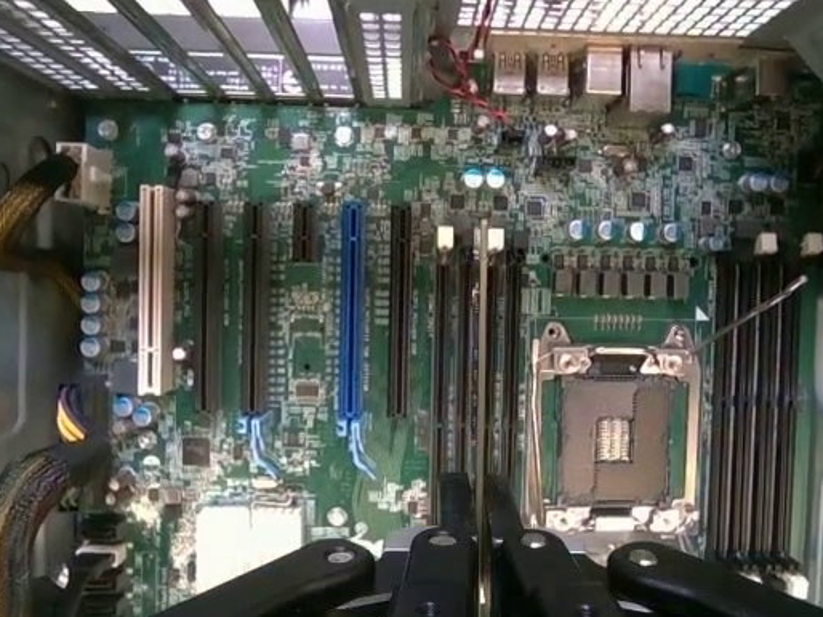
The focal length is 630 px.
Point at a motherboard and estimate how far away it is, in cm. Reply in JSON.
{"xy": [348, 305], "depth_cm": 26.4}
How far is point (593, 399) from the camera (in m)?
0.28
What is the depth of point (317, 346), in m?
0.27
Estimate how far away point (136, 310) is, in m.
0.27
